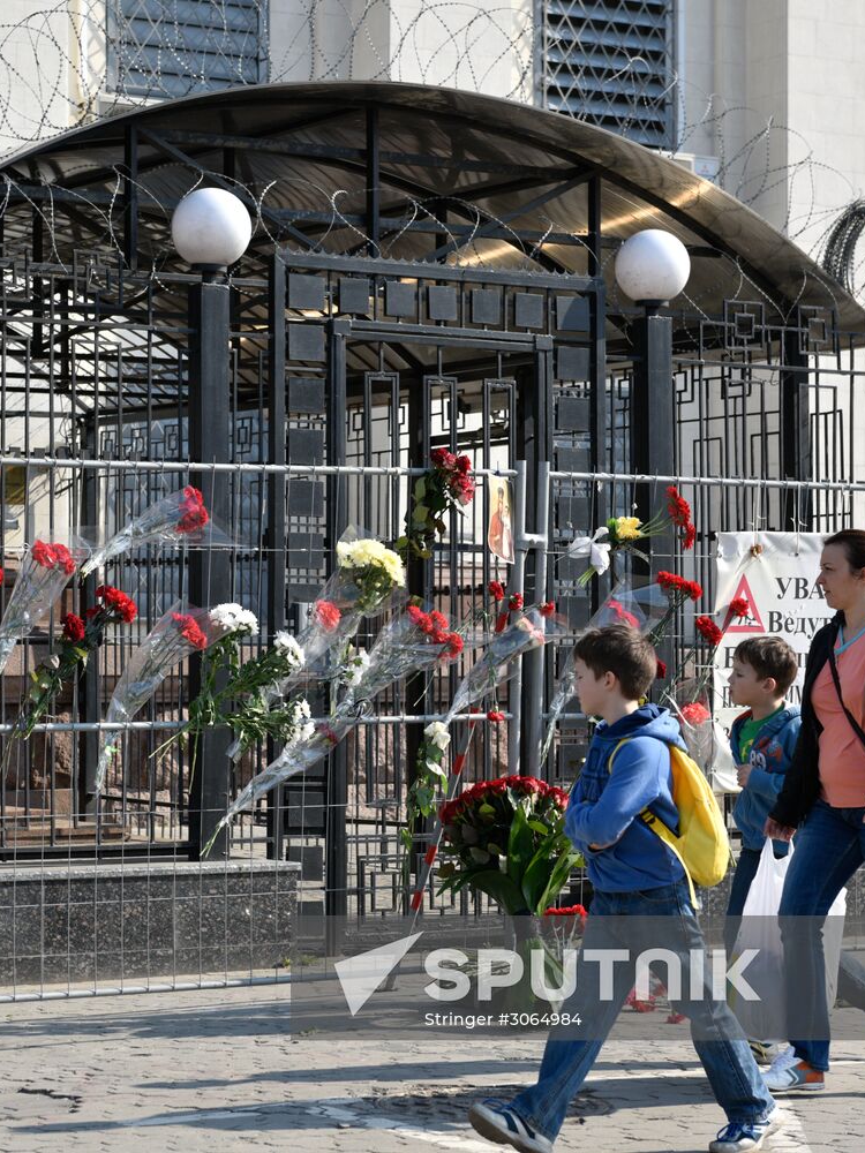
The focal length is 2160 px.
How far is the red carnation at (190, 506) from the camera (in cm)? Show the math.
Edge pixels: (192, 485), (192, 532)
Actual size ≈ 18.7 cm
Size in pixels = 532 - 485 = 47 px
Depth = focal length · actual size / size in pixels = 2160 · 18.7 / 47 = 859.4 cm
